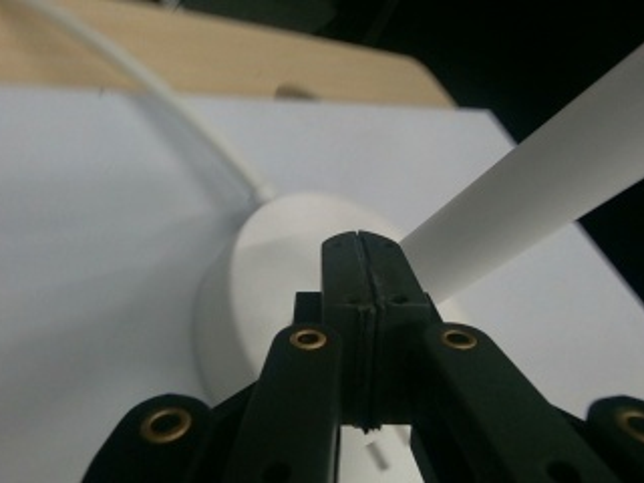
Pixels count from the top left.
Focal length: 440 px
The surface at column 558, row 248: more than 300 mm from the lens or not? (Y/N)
Y

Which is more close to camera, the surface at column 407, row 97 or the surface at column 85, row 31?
The surface at column 85, row 31 is closer.

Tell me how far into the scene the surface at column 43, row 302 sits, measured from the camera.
About 121 mm from the camera.

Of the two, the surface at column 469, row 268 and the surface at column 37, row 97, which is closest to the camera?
The surface at column 469, row 268 sits closer.

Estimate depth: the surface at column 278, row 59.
Roughly 319 mm.

